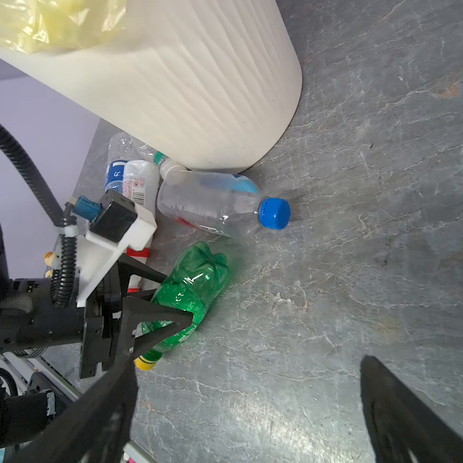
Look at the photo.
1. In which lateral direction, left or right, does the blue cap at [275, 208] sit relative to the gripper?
Right, that's it.
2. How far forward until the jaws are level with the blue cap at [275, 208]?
Estimated 17.4cm.
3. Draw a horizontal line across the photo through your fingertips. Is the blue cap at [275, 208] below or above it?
The blue cap at [275, 208] appears above the fingertips in the photo.
